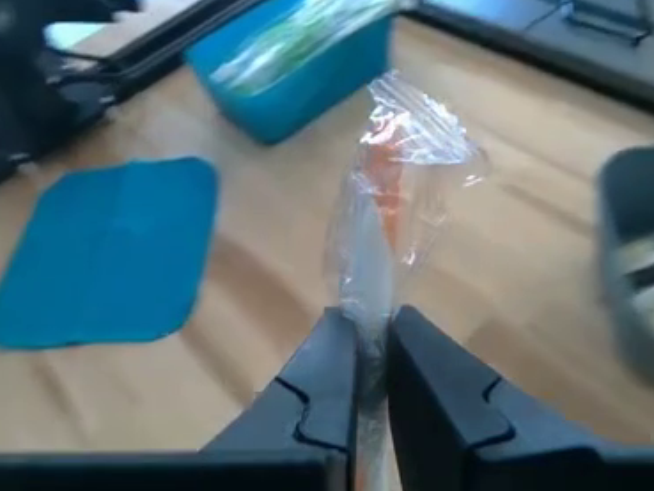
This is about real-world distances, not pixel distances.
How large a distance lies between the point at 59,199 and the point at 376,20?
35.3cm

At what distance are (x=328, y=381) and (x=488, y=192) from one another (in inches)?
16.54

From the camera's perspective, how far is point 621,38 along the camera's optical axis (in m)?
1.863

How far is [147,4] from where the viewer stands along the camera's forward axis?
2.470ft

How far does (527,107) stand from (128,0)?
34.7 cm

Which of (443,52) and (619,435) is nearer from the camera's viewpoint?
(619,435)

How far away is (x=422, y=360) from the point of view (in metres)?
0.080

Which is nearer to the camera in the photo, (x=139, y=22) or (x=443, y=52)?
(x=443, y=52)

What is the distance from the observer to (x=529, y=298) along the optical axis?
40.3cm

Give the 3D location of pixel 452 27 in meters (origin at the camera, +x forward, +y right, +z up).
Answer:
(0.602, 0.133, 0.231)

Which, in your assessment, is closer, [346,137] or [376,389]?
[376,389]

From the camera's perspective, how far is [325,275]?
1.471 ft

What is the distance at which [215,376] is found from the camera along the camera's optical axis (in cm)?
41.2

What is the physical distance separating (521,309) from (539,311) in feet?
0.038

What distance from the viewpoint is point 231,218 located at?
0.505 metres

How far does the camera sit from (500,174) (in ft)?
1.562

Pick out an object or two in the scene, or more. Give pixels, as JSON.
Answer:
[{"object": "clear-wrapped toothbrush", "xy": [383, 192]}]

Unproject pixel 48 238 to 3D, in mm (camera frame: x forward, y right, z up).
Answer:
(532, -259, 7)
